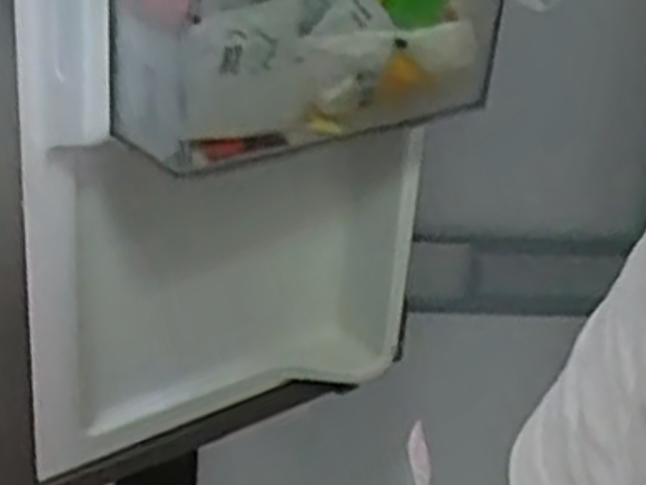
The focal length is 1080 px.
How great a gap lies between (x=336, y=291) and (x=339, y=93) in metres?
0.270

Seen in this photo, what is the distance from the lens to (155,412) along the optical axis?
0.731 metres

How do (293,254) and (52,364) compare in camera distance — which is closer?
(52,364)

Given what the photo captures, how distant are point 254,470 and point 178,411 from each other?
0.533 m

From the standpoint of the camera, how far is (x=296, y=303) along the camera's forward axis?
80.6cm

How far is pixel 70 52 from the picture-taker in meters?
0.574

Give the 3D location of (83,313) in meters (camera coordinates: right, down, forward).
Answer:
(-0.154, 0.045, 0.693)

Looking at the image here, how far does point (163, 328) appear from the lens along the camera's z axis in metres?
0.743

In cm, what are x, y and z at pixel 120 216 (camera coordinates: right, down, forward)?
(-12.5, -1.6, 66.0)

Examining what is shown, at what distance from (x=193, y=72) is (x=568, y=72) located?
432 mm

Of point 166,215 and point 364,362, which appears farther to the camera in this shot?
point 364,362

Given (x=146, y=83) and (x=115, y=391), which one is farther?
(x=115, y=391)

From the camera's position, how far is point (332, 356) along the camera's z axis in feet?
2.679

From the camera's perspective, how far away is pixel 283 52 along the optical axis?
0.533 metres

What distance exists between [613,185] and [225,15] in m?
0.572

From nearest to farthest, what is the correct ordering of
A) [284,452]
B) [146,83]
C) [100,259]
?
[146,83], [100,259], [284,452]

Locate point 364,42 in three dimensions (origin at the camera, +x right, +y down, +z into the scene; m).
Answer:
(0.022, -0.107, 0.572)

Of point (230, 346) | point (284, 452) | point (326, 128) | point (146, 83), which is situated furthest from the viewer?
point (284, 452)

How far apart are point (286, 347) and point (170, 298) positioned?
112 mm

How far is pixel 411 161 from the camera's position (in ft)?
2.370

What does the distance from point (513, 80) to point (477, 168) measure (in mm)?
94

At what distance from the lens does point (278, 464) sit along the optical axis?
1.277m

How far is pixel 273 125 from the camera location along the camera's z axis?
0.558 metres
